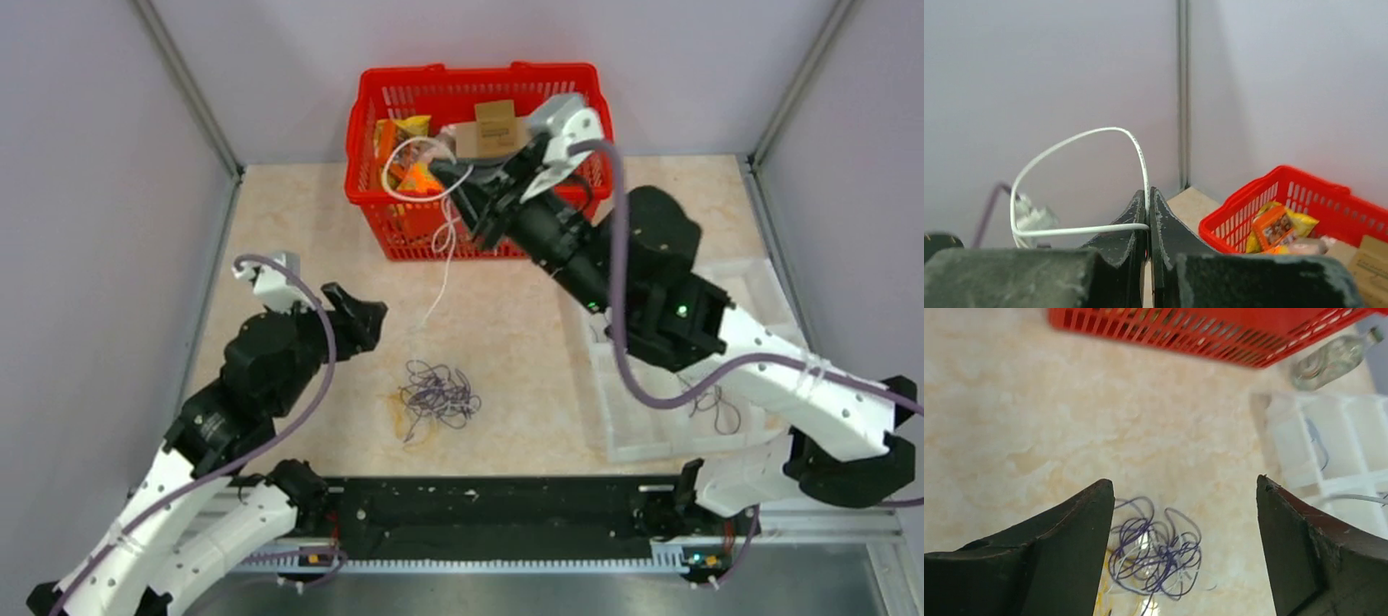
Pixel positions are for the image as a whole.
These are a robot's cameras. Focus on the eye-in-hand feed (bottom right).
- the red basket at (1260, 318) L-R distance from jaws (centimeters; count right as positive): +10.2
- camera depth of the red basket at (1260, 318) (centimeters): 43.3
